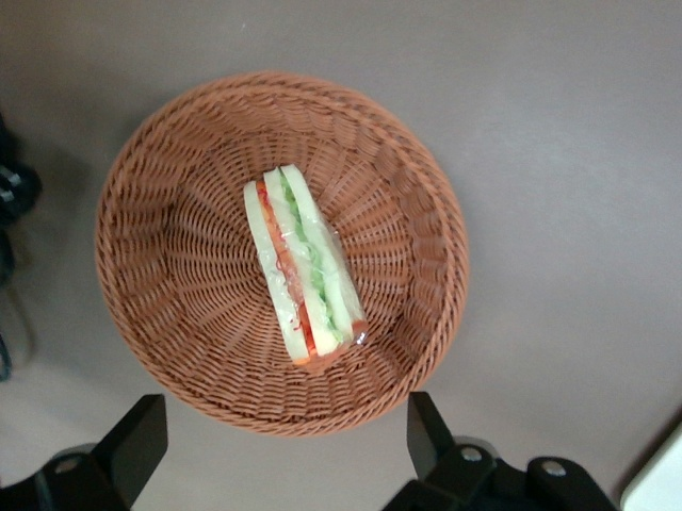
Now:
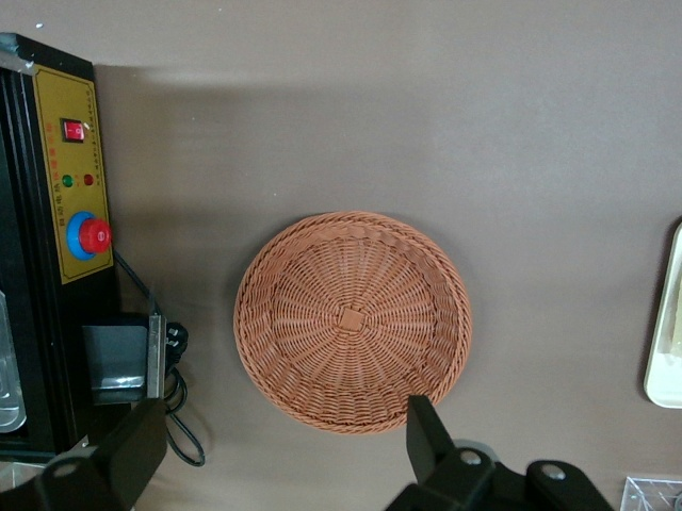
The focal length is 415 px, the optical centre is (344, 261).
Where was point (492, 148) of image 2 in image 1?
[595, 94]
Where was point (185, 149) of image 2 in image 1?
out of view
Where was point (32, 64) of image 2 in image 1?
out of view
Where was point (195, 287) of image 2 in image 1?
[72, 124]
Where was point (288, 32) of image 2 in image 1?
out of view
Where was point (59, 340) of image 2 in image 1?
out of view
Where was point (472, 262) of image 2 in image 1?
[487, 251]
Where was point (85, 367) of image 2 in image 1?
out of view
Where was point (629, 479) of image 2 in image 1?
out of view
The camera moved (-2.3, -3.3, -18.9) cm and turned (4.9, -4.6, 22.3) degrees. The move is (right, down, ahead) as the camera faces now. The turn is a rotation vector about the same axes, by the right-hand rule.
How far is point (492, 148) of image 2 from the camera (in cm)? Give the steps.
Same point in image 1: (595, 94)
Lens distortion: small
Corrected for the turn = (595, 94) rotated by (-4.9, 4.6, -22.3) degrees = (553, 38)
Disparity in y = 38 − 148 = -110 px
Pixels from centre = 38 − 261 = -223 px
Depth = (focal length × move down − pixels from centre × move ahead) / disparity = (415 × (-3.3) − (-223) × (-18.9)) / (-110) = (-1369.5 − 4214.7) / (-110) = -5584.2 / (-110) = 50.8 cm
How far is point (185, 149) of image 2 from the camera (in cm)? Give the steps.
Same point in image 1: out of view, so can't triangulate
Estimated depth ≈ 52.6 cm
